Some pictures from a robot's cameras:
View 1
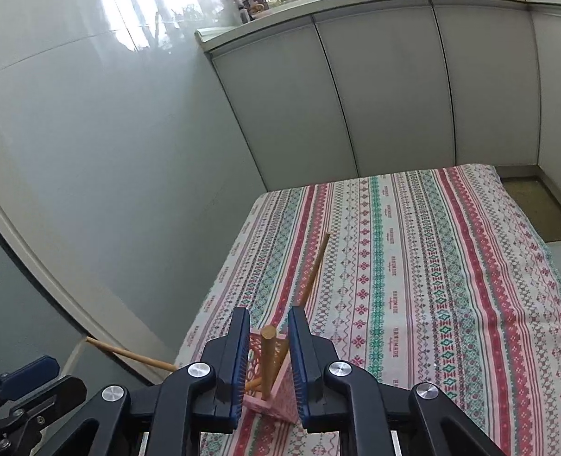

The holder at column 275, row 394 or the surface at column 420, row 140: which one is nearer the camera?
holder at column 275, row 394
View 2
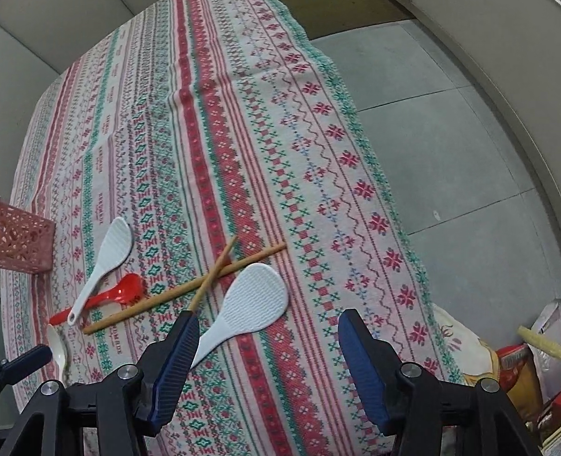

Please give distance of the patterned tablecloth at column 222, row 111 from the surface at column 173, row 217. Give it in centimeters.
11.8
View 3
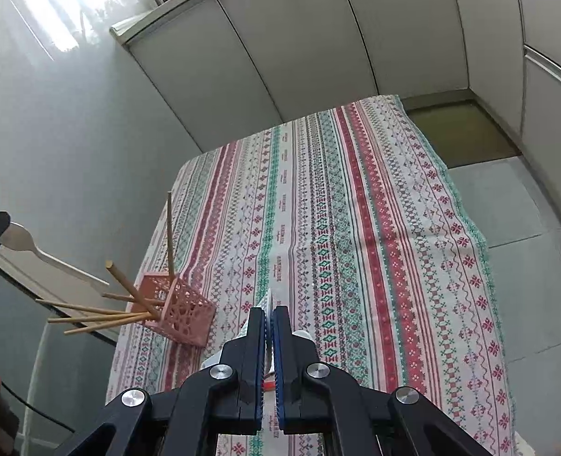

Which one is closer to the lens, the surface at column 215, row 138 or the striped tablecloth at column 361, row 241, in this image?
striped tablecloth at column 361, row 241
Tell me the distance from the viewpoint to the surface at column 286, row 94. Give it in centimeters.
103.1
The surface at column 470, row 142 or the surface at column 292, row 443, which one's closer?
surface at column 292, row 443
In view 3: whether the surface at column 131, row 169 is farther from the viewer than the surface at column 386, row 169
Yes.
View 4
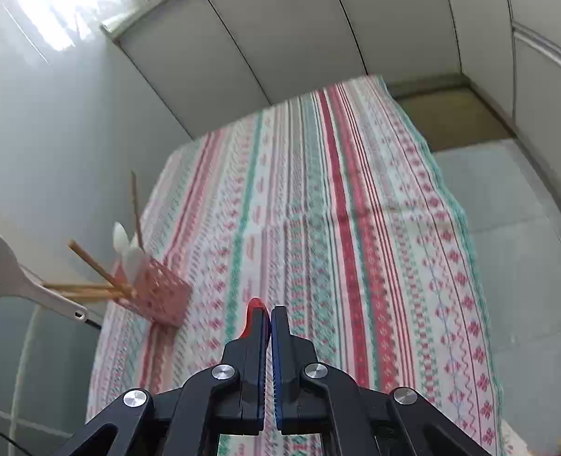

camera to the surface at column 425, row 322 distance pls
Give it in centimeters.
25.8
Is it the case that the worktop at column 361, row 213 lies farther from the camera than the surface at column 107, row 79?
No.
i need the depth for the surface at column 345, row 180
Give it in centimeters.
43.0
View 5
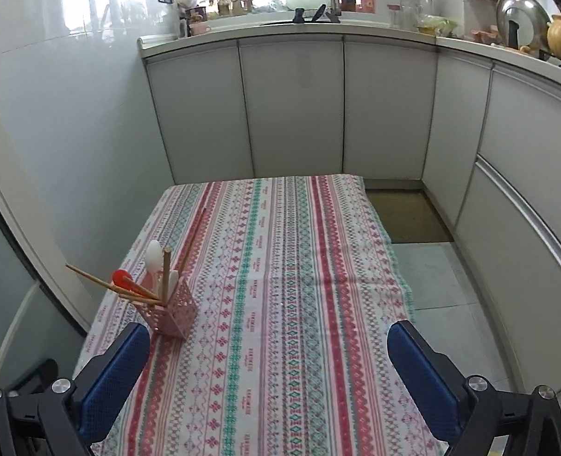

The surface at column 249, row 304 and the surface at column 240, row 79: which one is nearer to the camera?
surface at column 249, row 304
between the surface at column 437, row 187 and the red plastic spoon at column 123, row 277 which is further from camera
surface at column 437, row 187
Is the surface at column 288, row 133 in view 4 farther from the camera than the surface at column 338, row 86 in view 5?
No.
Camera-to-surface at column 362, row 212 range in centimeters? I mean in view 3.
42.8
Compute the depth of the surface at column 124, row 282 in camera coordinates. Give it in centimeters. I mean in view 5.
31.2
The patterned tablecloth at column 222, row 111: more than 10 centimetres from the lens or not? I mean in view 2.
Yes.
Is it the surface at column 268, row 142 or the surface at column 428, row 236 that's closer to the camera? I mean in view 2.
surface at column 268, row 142
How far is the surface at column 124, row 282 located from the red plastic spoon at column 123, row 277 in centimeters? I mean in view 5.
0.8
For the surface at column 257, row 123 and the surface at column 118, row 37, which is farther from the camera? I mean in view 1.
surface at column 257, row 123
